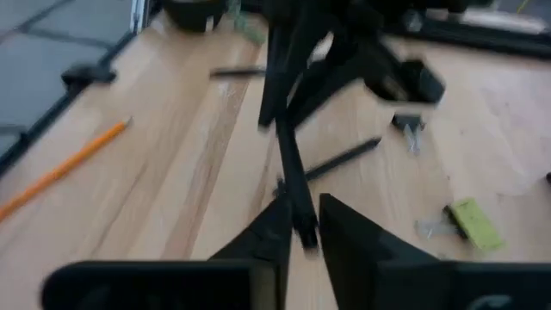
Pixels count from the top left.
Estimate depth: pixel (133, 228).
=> 9.0 in.
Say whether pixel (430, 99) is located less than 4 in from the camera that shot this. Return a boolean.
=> False
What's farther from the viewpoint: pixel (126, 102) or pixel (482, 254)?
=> Pixel (126, 102).
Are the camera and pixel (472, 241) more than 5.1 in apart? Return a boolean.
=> True
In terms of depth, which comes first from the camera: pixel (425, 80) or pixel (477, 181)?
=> Pixel (425, 80).
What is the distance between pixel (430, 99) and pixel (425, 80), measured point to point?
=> 0.6 in.
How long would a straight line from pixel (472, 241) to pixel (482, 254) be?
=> 0.7 in.
